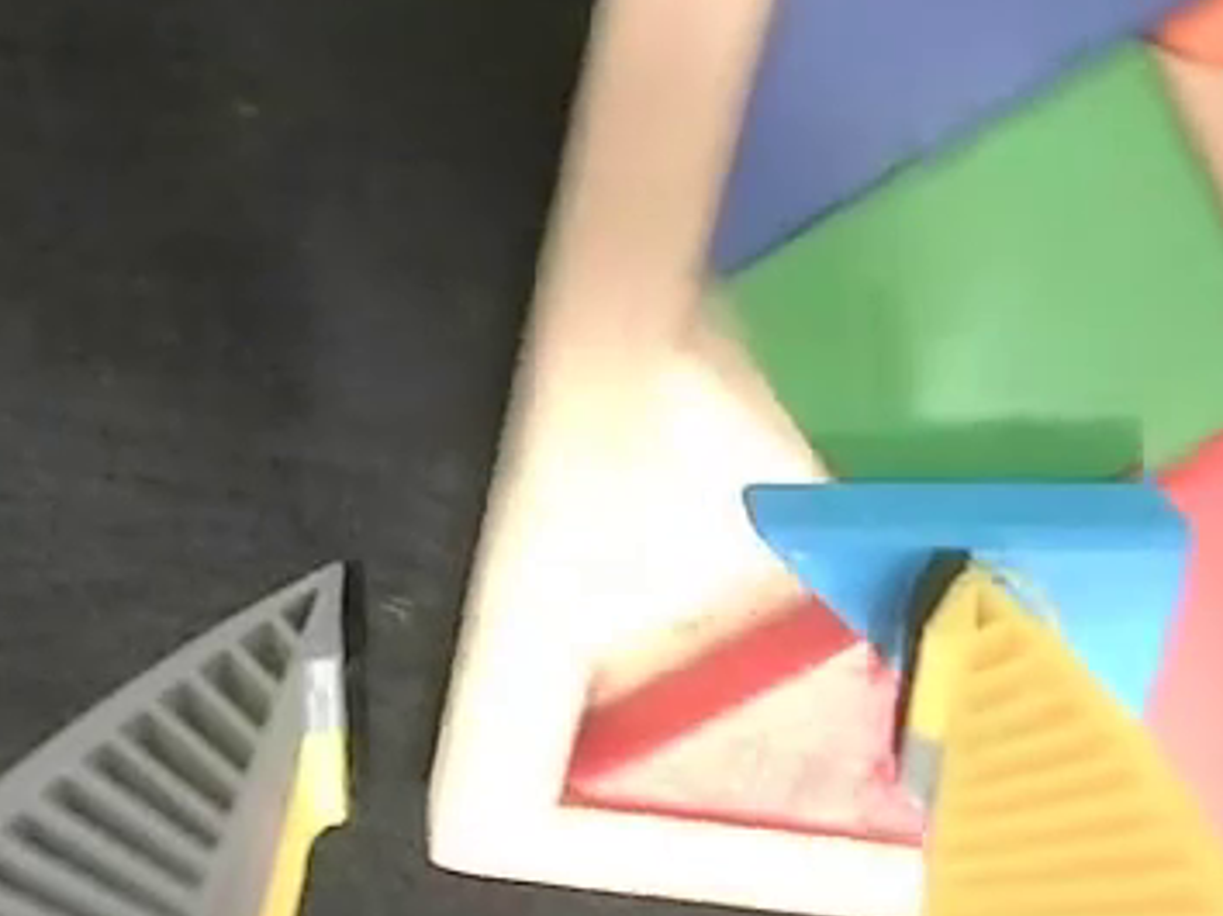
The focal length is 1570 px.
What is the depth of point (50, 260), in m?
0.125
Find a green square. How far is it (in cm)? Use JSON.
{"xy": [1038, 305], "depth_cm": 12.5}
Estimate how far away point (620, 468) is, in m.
0.133
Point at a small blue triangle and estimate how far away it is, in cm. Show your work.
Position in the image: (1089, 551)
Endpoints: (750, 519), (1177, 604)
Size in the image = sqrt((1177 - 750)^2 + (604 - 519)^2) = 435 px
Physical size: about 3.6 cm
Distance from the camera = focal length * physical size / size in the image = 1570 * 3.6 / 435 = 13.0 cm
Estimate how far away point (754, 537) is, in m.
0.136
